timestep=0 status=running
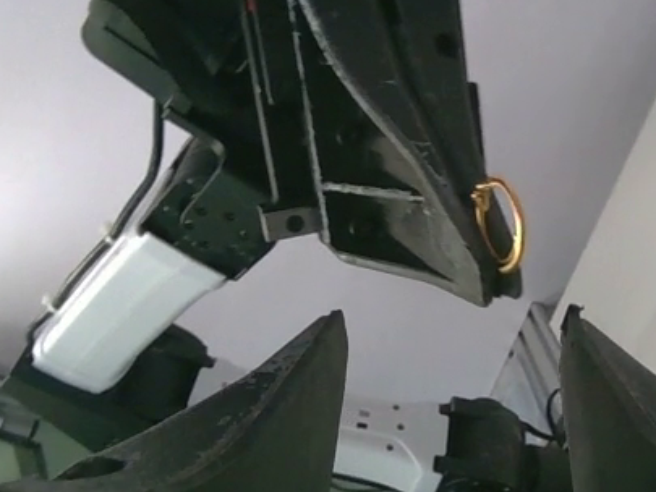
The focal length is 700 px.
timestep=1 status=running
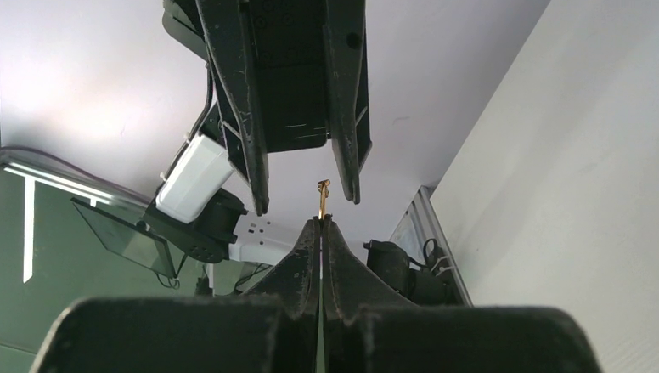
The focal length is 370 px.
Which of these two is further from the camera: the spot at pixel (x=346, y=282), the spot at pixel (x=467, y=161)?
My answer is the spot at pixel (x=467, y=161).

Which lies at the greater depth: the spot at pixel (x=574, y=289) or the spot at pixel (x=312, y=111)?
The more distant is the spot at pixel (x=574, y=289).

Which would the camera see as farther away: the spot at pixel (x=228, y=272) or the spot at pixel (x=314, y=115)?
That would be the spot at pixel (x=228, y=272).

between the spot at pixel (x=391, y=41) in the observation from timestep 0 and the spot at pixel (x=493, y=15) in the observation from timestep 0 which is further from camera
The spot at pixel (x=493, y=15) in the observation from timestep 0 is farther.

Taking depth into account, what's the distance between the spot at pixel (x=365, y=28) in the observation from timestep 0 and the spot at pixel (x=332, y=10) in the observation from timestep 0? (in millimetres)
I get 10 mm.

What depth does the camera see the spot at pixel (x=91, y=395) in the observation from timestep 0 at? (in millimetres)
Somewhere near 502 mm.

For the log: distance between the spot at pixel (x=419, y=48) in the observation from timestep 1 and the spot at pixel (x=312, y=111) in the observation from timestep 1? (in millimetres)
Roughly 542 mm in a straight line.

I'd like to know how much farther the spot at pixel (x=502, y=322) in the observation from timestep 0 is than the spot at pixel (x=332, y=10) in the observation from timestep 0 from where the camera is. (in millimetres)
I'd say 650 mm.

